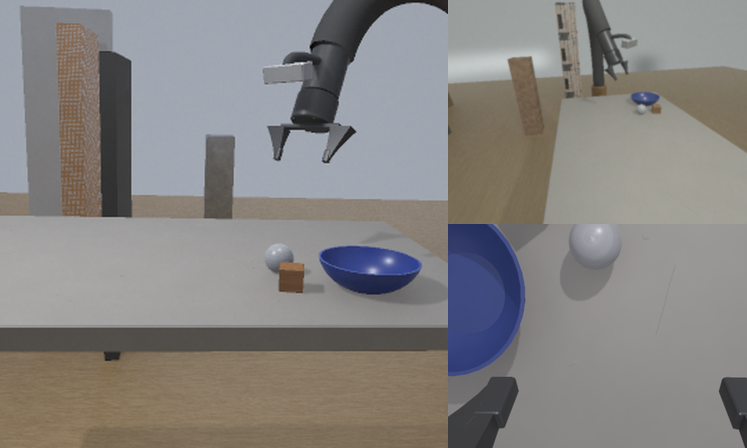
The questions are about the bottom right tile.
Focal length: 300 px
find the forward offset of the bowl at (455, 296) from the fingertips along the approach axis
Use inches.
Estimated 6 in.
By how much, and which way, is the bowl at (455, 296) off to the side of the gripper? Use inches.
Best guess: 5 in to the left.
